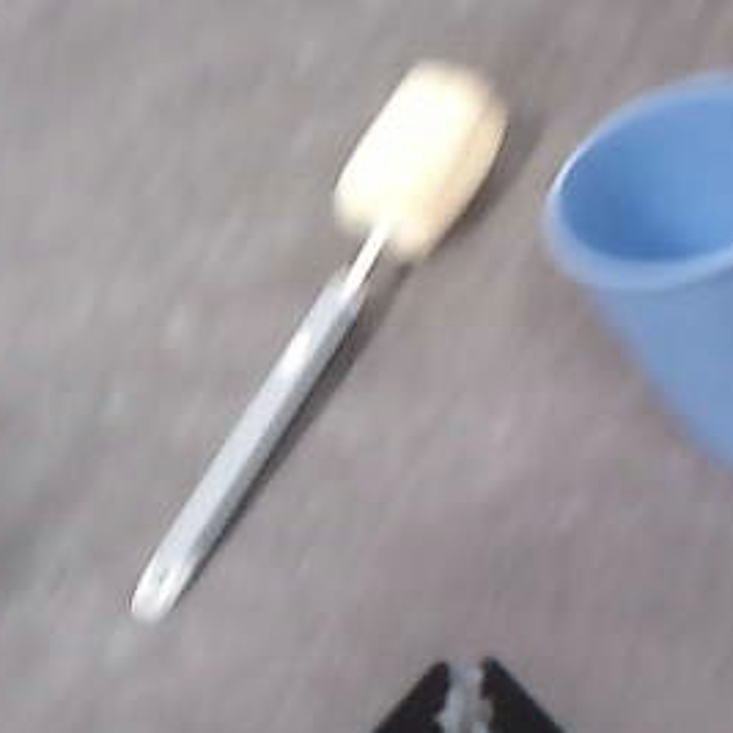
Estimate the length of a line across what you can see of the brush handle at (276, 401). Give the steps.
Actual span ~ 17.5 cm
Edges: (142, 615), (359, 271)
Apparent span = sqrt((359 - 142)**2 + (615 - 271)**2) = 407 px
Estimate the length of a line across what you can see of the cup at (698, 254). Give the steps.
Actual span ~ 11.9 cm
Edges: (683, 83), (716, 457)
Apparent span = sqrt((716 - 683)**2 + (457 - 83)**2) = 375 px
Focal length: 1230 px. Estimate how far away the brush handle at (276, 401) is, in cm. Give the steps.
Depth = focal length * actual span / apparent span = 1230 * 17.5 / 407 = 52.9 cm
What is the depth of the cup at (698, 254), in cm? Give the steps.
Depth = focal length * actual span / apparent span = 1230 * 11.9 / 375 = 39.0 cm
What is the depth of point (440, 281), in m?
0.543
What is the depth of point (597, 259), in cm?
37.2
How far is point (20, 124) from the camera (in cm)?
81.8
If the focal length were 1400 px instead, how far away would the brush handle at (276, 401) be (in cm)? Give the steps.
Depth = focal length * actual span / apparent span = 1400 * 17.5 / 407 = 60.2 cm
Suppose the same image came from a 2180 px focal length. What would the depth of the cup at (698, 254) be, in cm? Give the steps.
Depth = focal length * actual span / apparent span = 2180 * 11.9 / 375 = 69.2 cm
